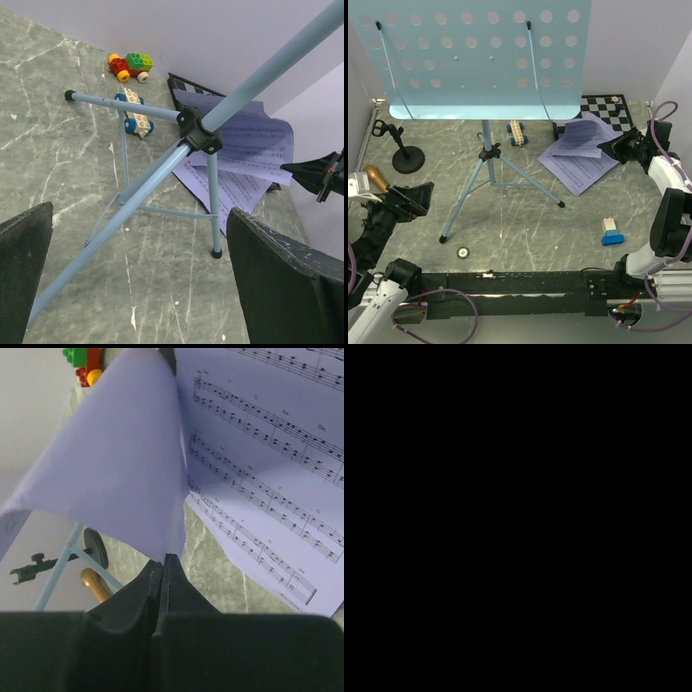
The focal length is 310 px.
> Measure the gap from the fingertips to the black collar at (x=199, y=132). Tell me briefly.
approx 0.203 meters
